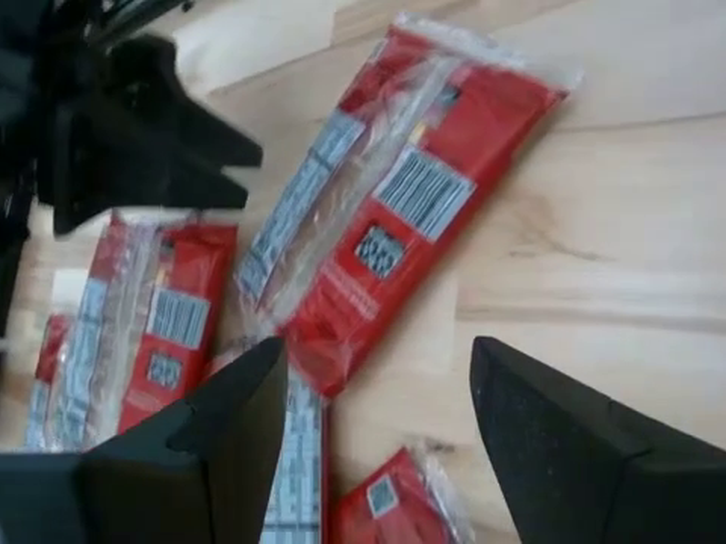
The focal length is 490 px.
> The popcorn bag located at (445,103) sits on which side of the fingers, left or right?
Hmm, right.
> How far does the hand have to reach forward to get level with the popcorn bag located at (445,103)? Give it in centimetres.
Approx. 12.3 cm.
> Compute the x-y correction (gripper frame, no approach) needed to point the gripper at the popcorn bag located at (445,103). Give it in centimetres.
The gripper should go 3.5 cm right and 5.2 cm up.
